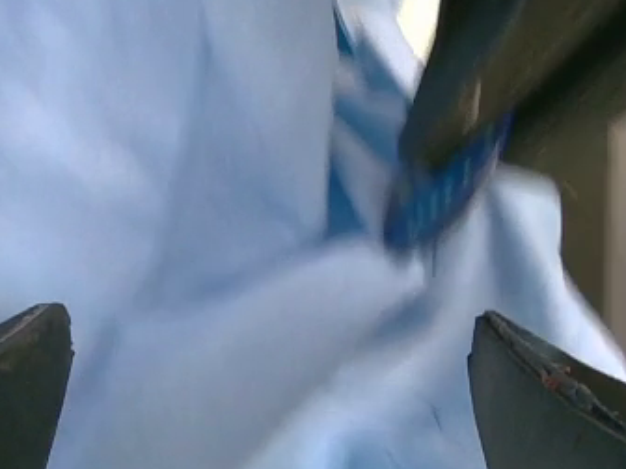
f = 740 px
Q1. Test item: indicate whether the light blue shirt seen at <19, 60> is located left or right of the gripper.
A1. Compared with the jaws, the light blue shirt seen at <19, 60> is off to the left.

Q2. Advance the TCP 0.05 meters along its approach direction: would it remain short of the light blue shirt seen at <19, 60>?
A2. Yes

